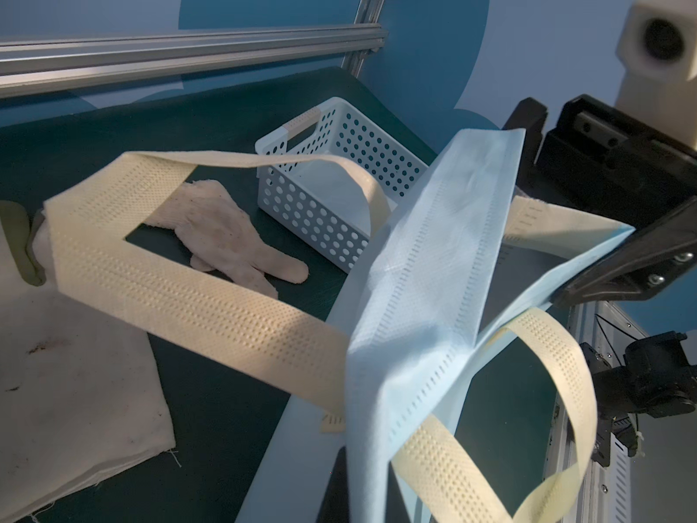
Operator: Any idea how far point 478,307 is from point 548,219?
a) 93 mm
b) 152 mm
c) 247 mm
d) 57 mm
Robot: a
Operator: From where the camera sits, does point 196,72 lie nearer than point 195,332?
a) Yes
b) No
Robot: b
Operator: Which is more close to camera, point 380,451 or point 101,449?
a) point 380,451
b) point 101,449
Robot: a
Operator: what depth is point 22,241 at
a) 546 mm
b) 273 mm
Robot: b
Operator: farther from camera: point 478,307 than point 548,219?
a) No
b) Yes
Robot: a
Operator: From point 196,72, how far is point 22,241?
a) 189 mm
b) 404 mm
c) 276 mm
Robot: c
